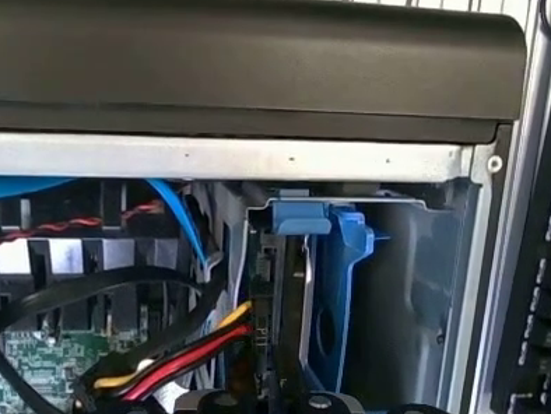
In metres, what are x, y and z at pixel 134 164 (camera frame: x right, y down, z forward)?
(-0.037, -0.011, 0.141)

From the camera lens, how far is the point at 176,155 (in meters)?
0.143

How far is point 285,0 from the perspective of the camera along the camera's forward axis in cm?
14.9

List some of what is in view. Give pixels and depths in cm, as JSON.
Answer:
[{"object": "disk", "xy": [283, 288], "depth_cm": 17.9}]

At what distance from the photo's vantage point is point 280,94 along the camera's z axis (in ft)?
0.478

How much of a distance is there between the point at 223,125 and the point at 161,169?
0.020 metres

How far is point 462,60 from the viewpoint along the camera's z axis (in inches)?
6.24

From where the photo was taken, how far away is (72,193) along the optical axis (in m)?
0.202

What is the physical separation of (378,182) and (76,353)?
21.9 cm

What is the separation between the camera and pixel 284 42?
144 mm

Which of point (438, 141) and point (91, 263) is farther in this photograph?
point (91, 263)

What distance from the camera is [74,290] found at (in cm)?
18.4

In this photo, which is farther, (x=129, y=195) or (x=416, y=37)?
(x=129, y=195)

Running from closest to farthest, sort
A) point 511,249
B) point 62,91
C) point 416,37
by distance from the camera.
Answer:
point 62,91 → point 416,37 → point 511,249

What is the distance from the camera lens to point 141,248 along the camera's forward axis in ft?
0.712

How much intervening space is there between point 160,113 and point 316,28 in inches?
1.85

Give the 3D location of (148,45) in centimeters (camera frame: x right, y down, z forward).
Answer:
(-3.2, -4.0, 13.5)

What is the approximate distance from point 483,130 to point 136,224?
4.98 inches
